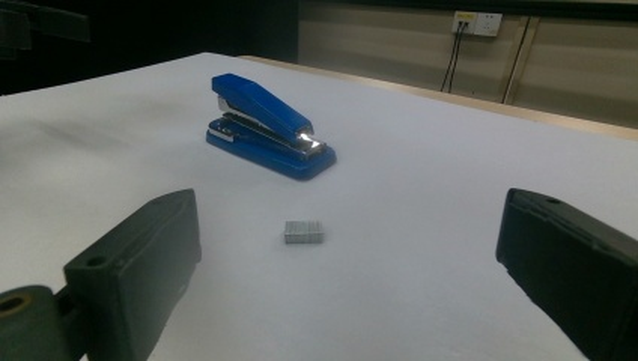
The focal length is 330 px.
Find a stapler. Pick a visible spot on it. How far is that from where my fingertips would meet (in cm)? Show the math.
Where the fingertips would meet: at (344, 199), depth ≈ 11.2 cm
Stapler: at (262, 131), depth ≈ 28.9 cm
Ahead = object depth - fingertip depth = 28.9 - 11.2 = 17.7 cm
Right of the fingertips ≈ -5.8 cm
Down from the fingertips ≈ -4.9 cm
Distance = sqrt(ahead^2 + right^2 + down^2) = sqrt(17.7^2 + (-5.8)^2 + (-4.9)^2) = 19.3 cm
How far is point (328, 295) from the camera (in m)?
0.172
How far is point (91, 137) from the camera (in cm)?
33.6
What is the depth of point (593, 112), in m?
1.192
